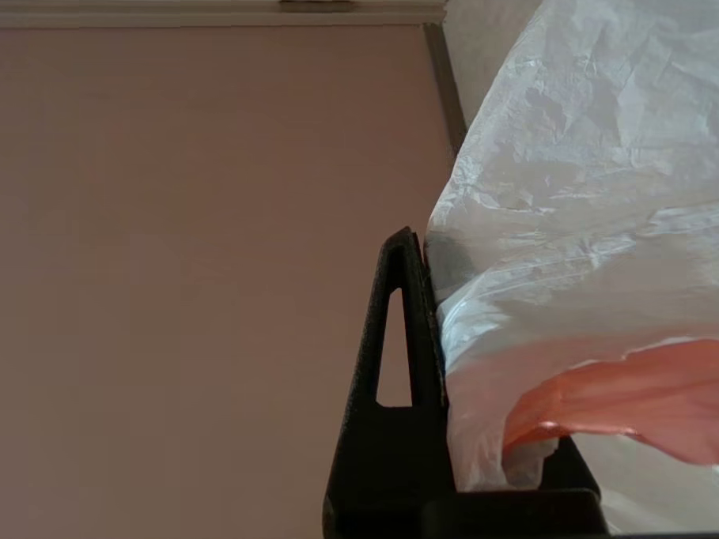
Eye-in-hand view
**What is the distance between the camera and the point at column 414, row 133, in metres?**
Depth: 0.99 m.

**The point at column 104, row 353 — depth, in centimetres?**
Approximately 80 cm.

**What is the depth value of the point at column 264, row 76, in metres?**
The camera is 0.94 m from the point at column 264, row 76.

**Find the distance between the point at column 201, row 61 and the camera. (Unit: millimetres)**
Roughly 910 mm from the viewpoint.

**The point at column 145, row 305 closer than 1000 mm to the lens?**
yes

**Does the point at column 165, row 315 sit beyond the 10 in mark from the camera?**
yes

